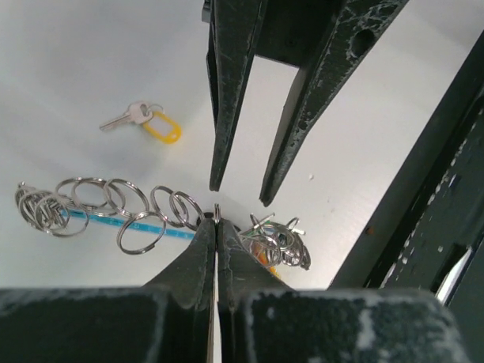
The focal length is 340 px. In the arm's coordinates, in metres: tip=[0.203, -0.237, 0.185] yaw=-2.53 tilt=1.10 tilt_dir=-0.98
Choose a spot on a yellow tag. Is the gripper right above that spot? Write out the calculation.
Yellow tag: pixel (161, 126)
Where the gripper would land: (211, 244)
Error right in the picture ≈ -0.049 m
Error up in the picture ≈ 0.116 m
Picture right, in the arm's axes = (cos(yaw), sin(yaw)) = (cos(-2.53), sin(-2.53)) = (-0.819, -0.574)
Picture up, in the arm's axes = (-sin(yaw), cos(yaw)) = (0.574, -0.819)
Move = error right × picture right + error up × picture up = -0.049 × (-0.819, -0.574) + 0.116 × (0.574, -0.819) = (0.107, -0.067) m
New position = tip + move = (0.203, -0.237) + (0.107, -0.067) = (0.310, -0.304) m
Distance to move = √(0.107² + (-0.067)²) = 0.126 m
Lined up (within 0.02 m)? 0.126 ≥ 0.02, so no
